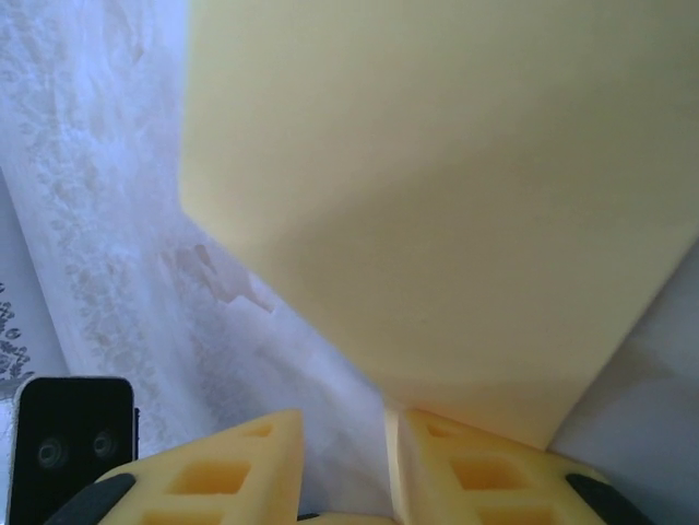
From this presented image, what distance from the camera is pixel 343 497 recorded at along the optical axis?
0.124m

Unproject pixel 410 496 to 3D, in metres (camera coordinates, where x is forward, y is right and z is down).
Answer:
(0.080, 0.011, 0.043)

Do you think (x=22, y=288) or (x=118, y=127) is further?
(x=22, y=288)

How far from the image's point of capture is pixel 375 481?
110mm

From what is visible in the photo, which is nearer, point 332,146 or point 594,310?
point 594,310

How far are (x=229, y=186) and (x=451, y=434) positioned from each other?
8.5 centimetres

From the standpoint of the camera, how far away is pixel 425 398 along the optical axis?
87 mm

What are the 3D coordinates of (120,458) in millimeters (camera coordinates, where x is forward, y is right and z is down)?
(136, -73, 61)

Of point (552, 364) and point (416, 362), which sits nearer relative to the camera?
point (552, 364)

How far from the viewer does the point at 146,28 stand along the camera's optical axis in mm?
132

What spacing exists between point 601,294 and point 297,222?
0.216 ft

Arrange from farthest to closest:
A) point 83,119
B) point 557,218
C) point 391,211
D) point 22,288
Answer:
point 22,288, point 83,119, point 391,211, point 557,218

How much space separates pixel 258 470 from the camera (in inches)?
2.57

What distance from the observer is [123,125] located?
0.168 metres

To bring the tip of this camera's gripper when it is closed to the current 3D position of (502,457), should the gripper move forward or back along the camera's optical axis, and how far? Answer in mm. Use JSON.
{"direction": "back", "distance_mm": 24}

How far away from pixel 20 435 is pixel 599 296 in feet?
0.440

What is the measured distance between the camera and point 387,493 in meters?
0.108

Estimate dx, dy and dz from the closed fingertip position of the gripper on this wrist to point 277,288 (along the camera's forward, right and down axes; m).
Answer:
(0.024, -0.020, -0.030)

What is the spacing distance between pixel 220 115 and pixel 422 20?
65 mm

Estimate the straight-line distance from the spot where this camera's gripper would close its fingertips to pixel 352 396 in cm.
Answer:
1.4

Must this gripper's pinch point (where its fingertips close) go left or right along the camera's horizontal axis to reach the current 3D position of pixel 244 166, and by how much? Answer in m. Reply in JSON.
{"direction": "left", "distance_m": 0.028}

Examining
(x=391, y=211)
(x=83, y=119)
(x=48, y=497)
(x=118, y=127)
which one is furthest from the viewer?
(x=83, y=119)

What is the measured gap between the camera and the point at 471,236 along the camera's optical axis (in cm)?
7.0

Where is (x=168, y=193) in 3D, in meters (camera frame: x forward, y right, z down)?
(0.154, -0.065, -0.027)

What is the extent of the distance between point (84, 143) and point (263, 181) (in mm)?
161

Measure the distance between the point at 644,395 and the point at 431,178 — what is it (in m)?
0.044

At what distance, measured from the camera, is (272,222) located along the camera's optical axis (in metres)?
0.110
